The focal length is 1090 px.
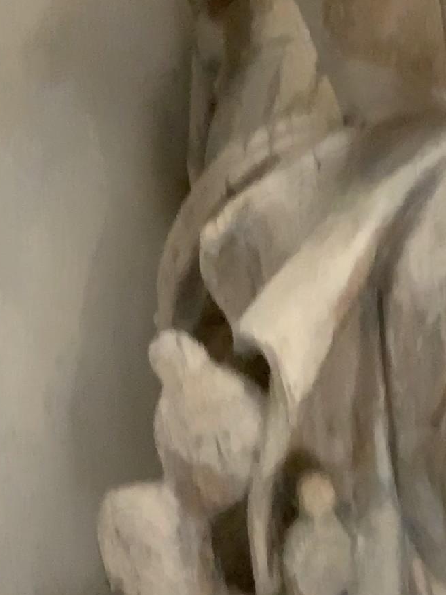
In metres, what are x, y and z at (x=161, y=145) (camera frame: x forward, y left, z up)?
(2.75, 0.15, 0.38)

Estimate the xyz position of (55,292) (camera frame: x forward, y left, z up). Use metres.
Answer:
(2.28, 0.34, 0.01)

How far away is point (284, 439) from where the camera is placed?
56.5 inches

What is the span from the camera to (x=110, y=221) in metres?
2.51

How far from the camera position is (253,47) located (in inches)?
89.2

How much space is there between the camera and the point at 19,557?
195cm

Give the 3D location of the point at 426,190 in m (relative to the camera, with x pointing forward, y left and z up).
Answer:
(1.50, -0.28, 0.15)

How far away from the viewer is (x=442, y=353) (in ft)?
4.68

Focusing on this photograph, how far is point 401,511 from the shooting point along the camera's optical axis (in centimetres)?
153

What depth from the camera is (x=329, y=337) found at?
1429mm

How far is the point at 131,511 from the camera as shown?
5.10ft

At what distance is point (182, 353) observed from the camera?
154cm
